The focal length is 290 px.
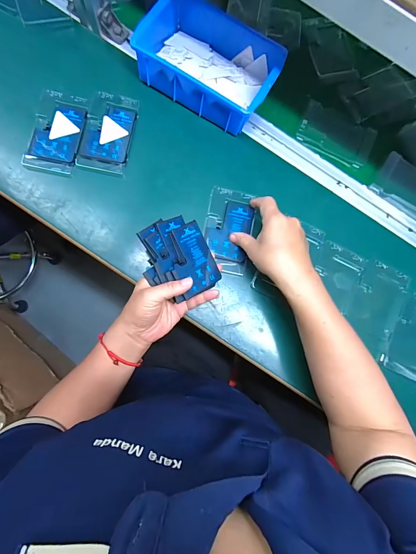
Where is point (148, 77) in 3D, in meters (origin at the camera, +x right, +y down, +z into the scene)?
(-0.092, -0.307, 0.429)

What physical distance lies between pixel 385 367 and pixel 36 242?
1.071m

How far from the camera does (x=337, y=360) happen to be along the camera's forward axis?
1.124 feet

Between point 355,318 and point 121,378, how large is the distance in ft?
1.167

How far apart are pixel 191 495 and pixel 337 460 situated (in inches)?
10.19

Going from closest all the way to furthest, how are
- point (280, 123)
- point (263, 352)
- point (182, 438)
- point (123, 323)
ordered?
1. point (182, 438)
2. point (123, 323)
3. point (263, 352)
4. point (280, 123)

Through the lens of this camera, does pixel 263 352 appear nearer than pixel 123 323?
No

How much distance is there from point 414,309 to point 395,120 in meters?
0.317

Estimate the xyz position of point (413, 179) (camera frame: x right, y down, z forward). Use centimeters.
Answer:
(33.3, -15.9, 46.8)

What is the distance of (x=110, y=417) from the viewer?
268 mm

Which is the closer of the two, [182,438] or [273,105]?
[182,438]

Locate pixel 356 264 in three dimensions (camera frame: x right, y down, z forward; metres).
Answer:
(0.228, -0.019, 0.447)

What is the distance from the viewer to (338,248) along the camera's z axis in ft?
1.465

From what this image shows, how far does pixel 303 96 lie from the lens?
0.477 meters

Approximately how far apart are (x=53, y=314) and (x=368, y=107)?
47.34 inches

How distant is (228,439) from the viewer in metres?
0.266

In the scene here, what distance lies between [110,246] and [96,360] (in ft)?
0.519

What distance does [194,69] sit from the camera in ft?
1.411

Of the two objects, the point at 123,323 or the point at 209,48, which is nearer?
the point at 123,323

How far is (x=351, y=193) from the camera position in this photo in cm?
47.7

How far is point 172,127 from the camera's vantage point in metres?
0.446

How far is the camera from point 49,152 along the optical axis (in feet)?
1.363

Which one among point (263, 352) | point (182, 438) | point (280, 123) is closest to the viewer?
point (182, 438)
